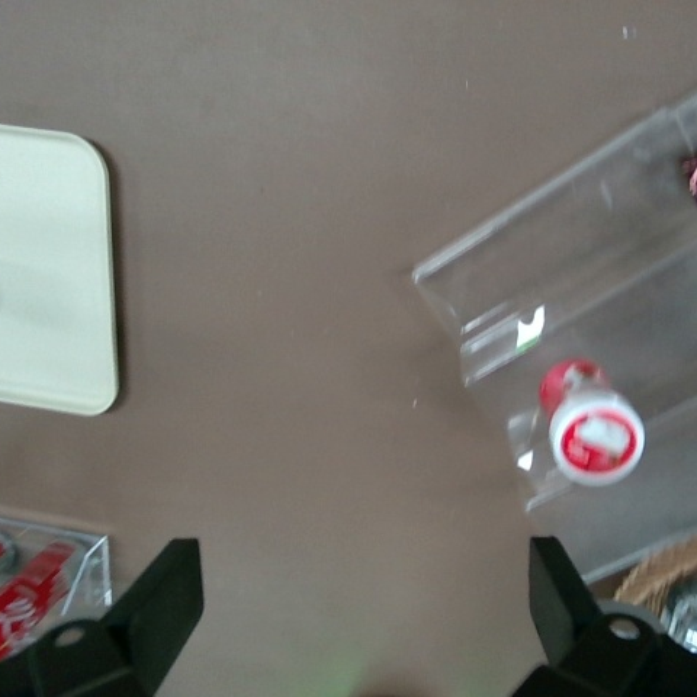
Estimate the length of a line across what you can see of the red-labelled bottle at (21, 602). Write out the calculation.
Actual span ≈ 4.8 cm
Edge pixels: (4, 585), (40, 621)
Span in the image = √((40 - 4)² + (621 - 585)²) = 51 px
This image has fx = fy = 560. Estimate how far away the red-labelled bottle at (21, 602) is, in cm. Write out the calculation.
Distance = focal length × actual span / span in the image = 560 × 4.8 / 51 = 52.7 cm
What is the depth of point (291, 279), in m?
0.503
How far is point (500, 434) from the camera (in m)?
0.528
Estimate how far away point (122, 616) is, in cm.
10.5
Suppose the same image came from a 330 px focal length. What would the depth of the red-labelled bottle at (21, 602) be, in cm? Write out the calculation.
Distance = focal length × actual span / span in the image = 330 × 4.8 / 51 = 31.1 cm
